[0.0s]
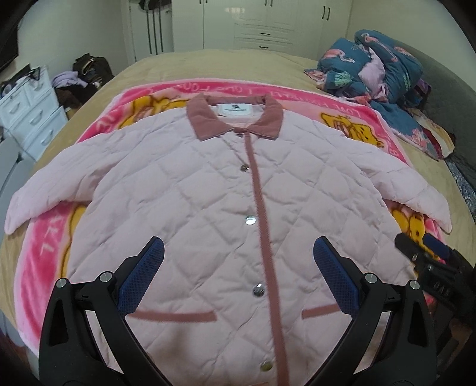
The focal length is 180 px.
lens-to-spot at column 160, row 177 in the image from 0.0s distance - 28.5 centimetres
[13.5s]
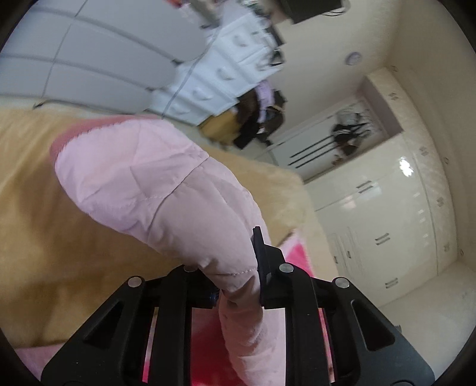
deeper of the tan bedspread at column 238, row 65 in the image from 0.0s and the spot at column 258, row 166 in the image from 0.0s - The tan bedspread at column 238, row 65 in the image from 0.0s
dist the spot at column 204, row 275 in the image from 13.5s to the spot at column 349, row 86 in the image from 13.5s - 312.3 centimetres
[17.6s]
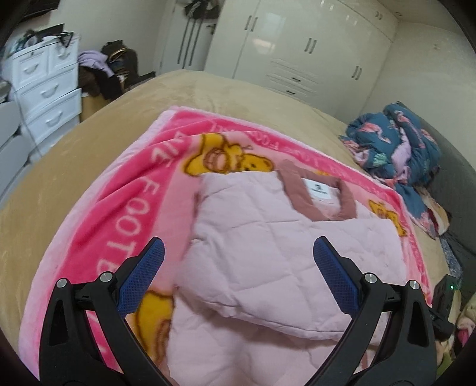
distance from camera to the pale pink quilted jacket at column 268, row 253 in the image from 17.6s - 21.1 centimetres
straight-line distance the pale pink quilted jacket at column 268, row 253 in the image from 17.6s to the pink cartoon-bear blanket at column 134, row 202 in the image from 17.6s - 22.4 centimetres
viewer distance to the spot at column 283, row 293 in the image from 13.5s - 6.3 centimetres
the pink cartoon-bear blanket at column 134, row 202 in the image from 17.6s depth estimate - 27.0 centimetres
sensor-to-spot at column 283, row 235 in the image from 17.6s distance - 23.8 centimetres
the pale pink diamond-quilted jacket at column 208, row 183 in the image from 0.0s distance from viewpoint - 28.7 centimetres
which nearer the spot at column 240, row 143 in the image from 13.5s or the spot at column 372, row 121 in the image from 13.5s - The spot at column 240, row 143 in the image from 13.5s
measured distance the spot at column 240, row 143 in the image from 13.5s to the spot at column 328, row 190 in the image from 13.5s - 146.0 centimetres
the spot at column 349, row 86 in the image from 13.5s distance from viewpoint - 211.1 centimetres
